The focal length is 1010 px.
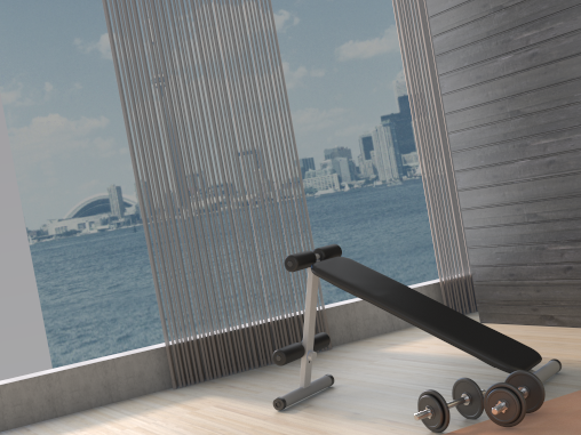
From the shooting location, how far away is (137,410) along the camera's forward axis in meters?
5.67

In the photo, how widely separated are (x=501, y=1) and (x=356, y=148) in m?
29.9

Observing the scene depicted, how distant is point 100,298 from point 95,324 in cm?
96

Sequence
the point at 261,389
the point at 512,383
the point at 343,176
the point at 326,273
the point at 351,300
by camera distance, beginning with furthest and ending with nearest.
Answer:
the point at 343,176 > the point at 351,300 > the point at 261,389 > the point at 326,273 > the point at 512,383

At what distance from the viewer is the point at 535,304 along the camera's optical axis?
19.9 ft

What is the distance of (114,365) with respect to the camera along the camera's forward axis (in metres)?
6.08

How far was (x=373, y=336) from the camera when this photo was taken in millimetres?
6859

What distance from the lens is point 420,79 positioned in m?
7.08

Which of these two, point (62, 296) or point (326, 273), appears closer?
point (326, 273)

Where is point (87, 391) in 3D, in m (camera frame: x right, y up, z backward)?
(-1.19, -1.02, -6.00)

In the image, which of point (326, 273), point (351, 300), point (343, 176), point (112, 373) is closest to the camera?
point (326, 273)

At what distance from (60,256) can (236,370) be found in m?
31.2

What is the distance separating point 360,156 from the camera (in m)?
35.7

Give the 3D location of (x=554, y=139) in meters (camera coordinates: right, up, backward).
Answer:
(1.49, 0.44, -5.69)

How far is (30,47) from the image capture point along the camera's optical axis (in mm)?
36397

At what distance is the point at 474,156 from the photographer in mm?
6372

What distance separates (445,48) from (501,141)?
30.2 inches

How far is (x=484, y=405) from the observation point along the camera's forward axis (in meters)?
3.86

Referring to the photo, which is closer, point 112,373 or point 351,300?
point 112,373

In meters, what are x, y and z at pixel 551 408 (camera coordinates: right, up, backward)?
(1.05, -0.77, -4.01)

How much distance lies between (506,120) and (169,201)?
209 cm

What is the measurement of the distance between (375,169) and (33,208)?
40.1 feet

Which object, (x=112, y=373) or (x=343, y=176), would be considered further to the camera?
(x=343, y=176)
